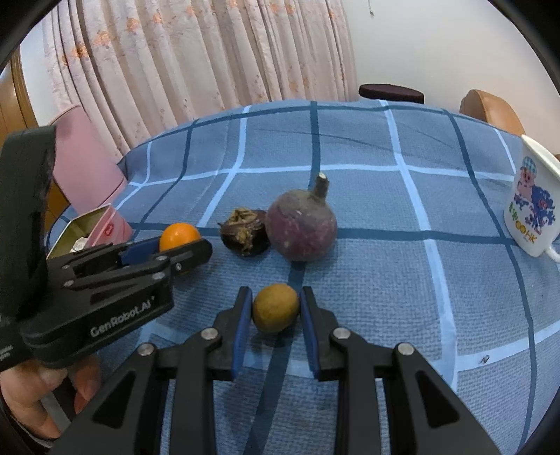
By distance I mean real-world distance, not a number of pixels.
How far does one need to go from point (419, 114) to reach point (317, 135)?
152 millimetres

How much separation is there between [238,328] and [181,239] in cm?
9.4

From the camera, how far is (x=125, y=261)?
0.136 meters

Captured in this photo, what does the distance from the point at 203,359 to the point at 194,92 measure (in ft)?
4.128

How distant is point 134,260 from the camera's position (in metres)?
0.143

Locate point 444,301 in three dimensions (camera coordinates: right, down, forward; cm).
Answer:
(11.3, 4.1, 10.4)

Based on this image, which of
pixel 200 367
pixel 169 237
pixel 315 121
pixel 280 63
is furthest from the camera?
pixel 280 63

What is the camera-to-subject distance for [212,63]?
2.818 ft

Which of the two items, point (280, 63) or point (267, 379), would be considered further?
point (280, 63)

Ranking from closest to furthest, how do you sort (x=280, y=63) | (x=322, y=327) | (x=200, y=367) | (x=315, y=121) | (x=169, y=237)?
(x=200, y=367) < (x=322, y=327) < (x=169, y=237) < (x=315, y=121) < (x=280, y=63)

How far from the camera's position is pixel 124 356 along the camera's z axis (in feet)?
0.401

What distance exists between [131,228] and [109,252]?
0.415 feet

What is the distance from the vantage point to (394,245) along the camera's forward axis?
145 millimetres

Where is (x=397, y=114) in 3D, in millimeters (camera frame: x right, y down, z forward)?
(165, -166, 215)

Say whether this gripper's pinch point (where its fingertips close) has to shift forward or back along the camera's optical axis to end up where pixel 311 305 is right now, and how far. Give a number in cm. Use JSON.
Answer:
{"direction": "back", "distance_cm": 2.9}

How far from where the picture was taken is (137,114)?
725 millimetres

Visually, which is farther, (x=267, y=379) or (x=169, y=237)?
(x=169, y=237)

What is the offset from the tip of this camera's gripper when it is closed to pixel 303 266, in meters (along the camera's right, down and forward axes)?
(0.020, -0.017, 0.024)

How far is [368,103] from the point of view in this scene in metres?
0.238

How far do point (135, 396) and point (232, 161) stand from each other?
0.947ft

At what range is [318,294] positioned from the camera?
136 millimetres

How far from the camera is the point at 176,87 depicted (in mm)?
806

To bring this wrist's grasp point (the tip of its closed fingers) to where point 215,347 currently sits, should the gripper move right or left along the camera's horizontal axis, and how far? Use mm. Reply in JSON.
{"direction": "left", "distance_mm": 23}

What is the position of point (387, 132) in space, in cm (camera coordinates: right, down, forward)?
(14.5, -13.7, 22.1)

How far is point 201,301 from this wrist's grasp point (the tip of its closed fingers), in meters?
0.059

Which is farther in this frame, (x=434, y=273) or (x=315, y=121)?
(x=315, y=121)
